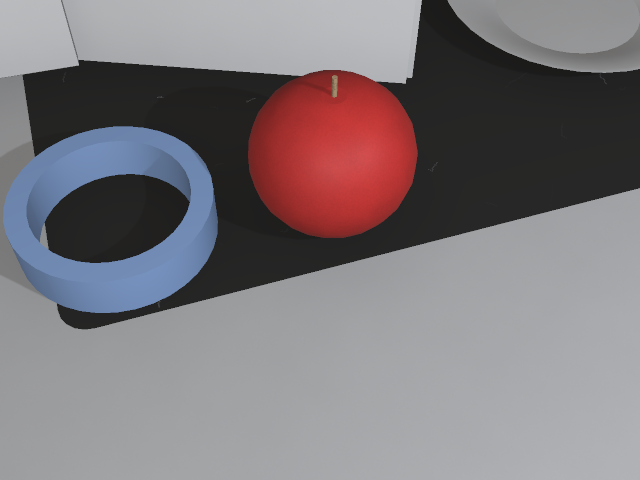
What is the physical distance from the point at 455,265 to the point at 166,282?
0.446ft

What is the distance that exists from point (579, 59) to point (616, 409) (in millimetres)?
216

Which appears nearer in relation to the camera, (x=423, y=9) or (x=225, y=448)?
(x=225, y=448)

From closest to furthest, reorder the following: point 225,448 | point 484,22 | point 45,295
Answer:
point 225,448
point 45,295
point 484,22

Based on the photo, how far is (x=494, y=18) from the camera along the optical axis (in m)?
0.498

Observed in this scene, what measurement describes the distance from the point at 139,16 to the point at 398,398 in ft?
0.842

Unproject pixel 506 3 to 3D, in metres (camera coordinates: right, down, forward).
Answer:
(0.117, -0.149, 0.512)

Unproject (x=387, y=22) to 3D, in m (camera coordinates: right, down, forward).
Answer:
(0.036, -0.117, 0.439)

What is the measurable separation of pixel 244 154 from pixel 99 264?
0.110 metres

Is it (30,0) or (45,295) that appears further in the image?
(30,0)

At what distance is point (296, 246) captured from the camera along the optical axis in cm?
39.5

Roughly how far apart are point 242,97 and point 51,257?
0.154 metres

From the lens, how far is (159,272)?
360mm

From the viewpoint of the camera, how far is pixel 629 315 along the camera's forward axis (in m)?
0.372

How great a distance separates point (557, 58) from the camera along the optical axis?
465 millimetres

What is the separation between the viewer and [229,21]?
44.8 centimetres

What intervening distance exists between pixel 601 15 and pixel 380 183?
0.242m

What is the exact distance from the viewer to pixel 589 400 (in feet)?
1.132

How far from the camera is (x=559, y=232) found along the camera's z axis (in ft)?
1.320

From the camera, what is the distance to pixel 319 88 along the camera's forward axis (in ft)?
1.174

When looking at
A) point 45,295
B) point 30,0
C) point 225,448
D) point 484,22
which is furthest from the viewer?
point 484,22

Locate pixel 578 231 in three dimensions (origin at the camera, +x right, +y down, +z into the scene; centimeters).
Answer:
(12.8, -0.4, 40.3)
